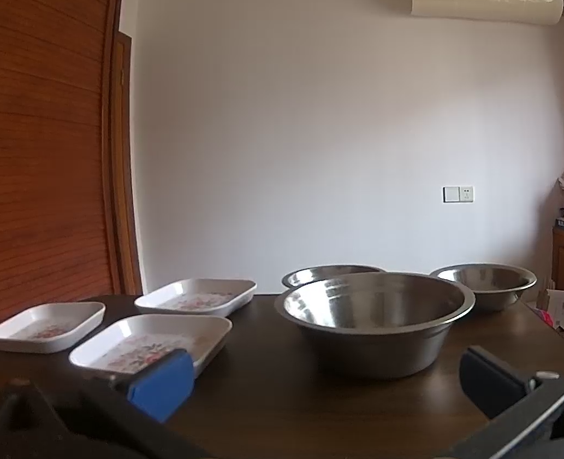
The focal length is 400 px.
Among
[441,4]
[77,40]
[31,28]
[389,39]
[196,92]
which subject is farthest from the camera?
[196,92]

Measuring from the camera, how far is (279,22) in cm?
220.0

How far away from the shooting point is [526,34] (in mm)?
1835

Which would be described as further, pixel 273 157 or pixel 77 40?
pixel 273 157

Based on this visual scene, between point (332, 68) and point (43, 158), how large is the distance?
1659mm

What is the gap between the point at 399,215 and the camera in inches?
84.36

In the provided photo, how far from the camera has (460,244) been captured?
2.069 m

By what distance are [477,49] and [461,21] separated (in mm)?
201

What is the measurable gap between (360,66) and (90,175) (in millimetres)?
1573

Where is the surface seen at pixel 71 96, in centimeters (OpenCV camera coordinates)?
(-66.9, -42.0, 109.1)

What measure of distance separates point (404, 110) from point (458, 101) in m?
0.315

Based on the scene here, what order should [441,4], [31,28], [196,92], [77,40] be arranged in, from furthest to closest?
[196,92] → [441,4] → [77,40] → [31,28]

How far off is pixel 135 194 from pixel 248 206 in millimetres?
795

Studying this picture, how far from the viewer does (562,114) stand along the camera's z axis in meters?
1.832

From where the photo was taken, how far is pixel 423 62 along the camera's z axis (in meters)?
2.024

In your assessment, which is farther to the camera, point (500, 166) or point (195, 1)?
point (195, 1)

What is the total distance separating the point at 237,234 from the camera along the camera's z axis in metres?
2.384

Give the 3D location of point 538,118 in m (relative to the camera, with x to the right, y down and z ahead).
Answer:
(1.419, -0.658, 1.879)

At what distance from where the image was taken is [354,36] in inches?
82.78

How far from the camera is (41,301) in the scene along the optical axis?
3.176 feet

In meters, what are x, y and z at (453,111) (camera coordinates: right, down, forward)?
(0.926, -0.665, 2.011)

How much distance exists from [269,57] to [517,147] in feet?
4.963

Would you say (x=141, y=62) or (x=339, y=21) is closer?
(x=339, y=21)
